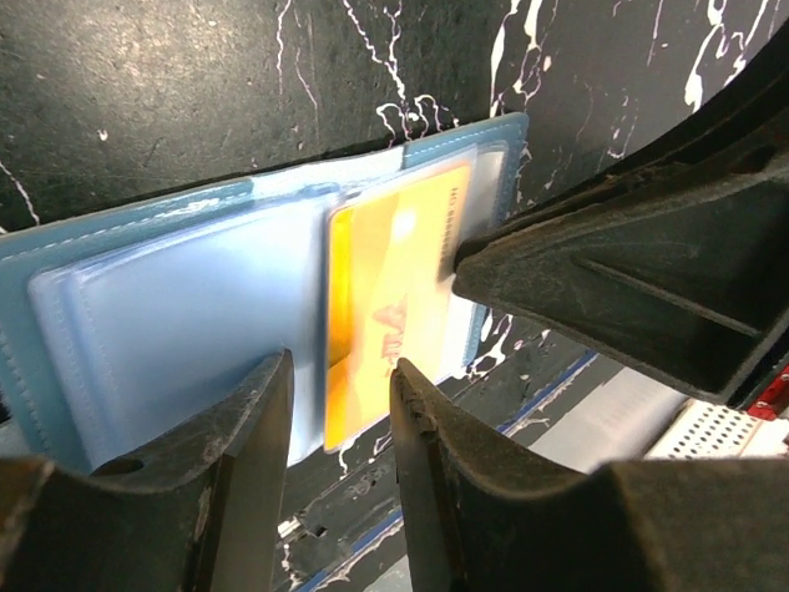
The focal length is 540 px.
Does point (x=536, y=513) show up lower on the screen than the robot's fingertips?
Yes.

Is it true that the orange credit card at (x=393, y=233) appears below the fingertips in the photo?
No.

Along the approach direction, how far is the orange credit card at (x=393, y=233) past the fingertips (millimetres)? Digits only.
33

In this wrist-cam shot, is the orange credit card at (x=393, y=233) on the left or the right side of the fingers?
right

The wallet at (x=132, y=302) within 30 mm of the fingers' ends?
No.

